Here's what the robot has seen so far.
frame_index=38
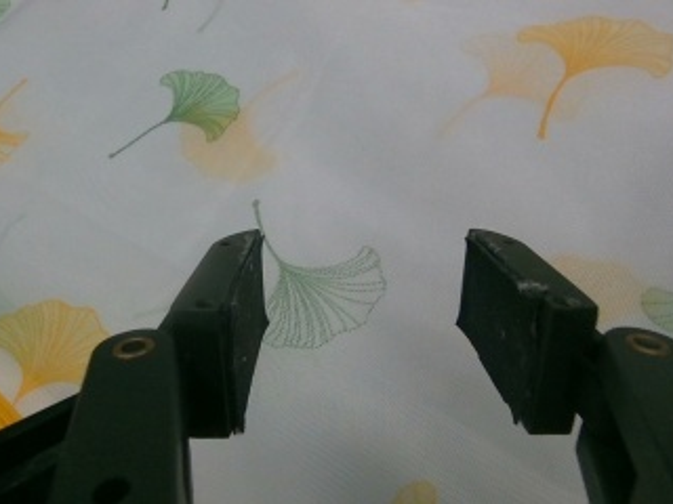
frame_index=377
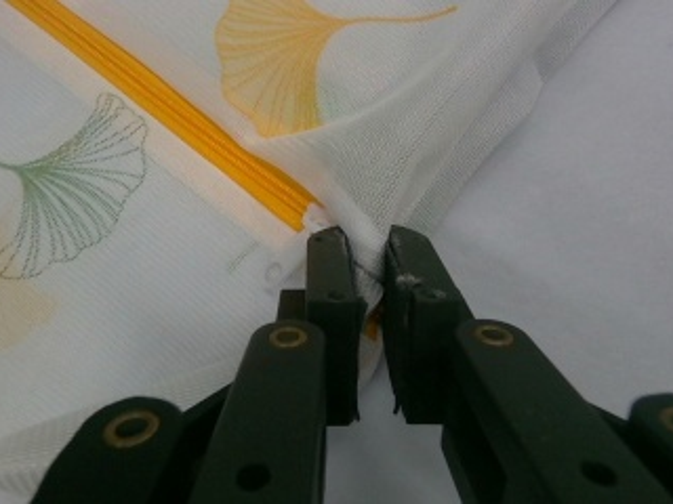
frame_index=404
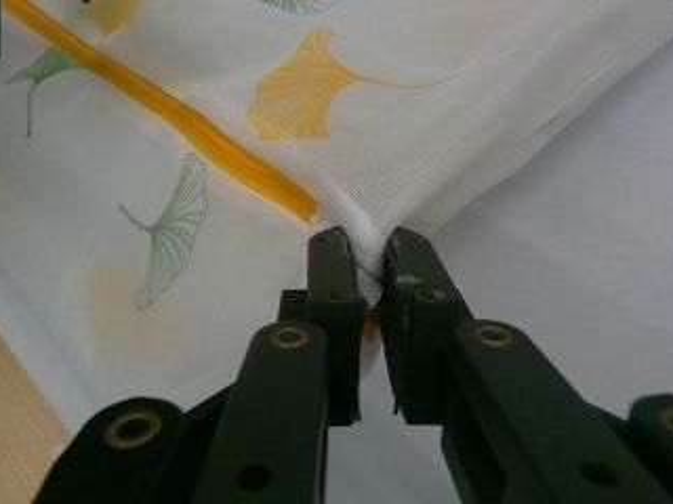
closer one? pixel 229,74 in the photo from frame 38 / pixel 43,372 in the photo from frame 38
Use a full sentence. Of pixel 229,74 in the photo from frame 38 and pixel 43,372 in the photo from frame 38, the one in front from the camera's view is pixel 43,372 in the photo from frame 38.
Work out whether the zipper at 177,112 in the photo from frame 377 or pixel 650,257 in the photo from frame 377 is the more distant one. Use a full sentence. As for the zipper at 177,112 in the photo from frame 377 and pixel 650,257 in the photo from frame 377, the farther away is the zipper at 177,112 in the photo from frame 377.
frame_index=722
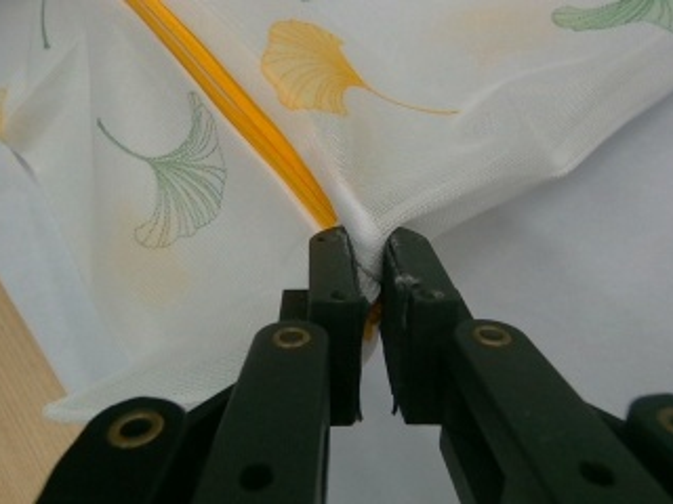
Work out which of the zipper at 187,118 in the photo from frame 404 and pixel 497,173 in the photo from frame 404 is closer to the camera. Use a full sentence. Between the zipper at 187,118 in the photo from frame 404 and pixel 497,173 in the photo from frame 404, the one that comes first in depth is pixel 497,173 in the photo from frame 404.
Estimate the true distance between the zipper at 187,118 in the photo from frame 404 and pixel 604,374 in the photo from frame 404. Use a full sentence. The actual distance between the zipper at 187,118 in the photo from frame 404 and pixel 604,374 in the photo from frame 404 is close to 17.2 cm.
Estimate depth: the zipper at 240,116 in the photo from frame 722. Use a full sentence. Seen from the camera, the zipper at 240,116 in the photo from frame 722 lies at a depth of 14.7 cm.
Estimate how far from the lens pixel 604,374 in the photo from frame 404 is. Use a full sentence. Pixel 604,374 in the photo from frame 404 sits 13.3 cm from the camera.
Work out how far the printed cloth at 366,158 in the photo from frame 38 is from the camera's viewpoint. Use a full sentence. The z-distance from the camera to the printed cloth at 366,158 in the photo from frame 38 is 17.6 cm.
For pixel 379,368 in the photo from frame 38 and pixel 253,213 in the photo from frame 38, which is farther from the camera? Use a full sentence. When pixel 379,368 in the photo from frame 38 and pixel 253,213 in the photo from frame 38 are compared by camera distance, the farther is pixel 253,213 in the photo from frame 38.
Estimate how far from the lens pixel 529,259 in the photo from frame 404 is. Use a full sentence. Pixel 529,259 in the photo from frame 404 is at a depth of 14.9 cm.
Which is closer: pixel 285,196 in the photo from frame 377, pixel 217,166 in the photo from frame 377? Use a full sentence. Between pixel 285,196 in the photo from frame 377 and pixel 217,166 in the photo from frame 377, the one more in the foreground is pixel 285,196 in the photo from frame 377.
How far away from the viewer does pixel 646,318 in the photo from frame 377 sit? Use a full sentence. Pixel 646,318 in the photo from frame 377 is at a depth of 10.3 cm.
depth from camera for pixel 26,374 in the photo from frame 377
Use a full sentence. From where the picture was taken, pixel 26,374 in the photo from frame 377 is about 11.8 cm away.
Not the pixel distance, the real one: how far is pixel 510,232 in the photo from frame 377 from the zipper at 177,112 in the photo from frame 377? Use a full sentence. The straight-line distance between pixel 510,232 in the photo from frame 377 and the zipper at 177,112 in the photo from frame 377 is 9.6 cm.
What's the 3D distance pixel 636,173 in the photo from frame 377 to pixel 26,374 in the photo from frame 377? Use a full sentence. The segment joining pixel 636,173 in the photo from frame 377 and pixel 26,374 in the photo from frame 377 has a length of 16.2 cm.
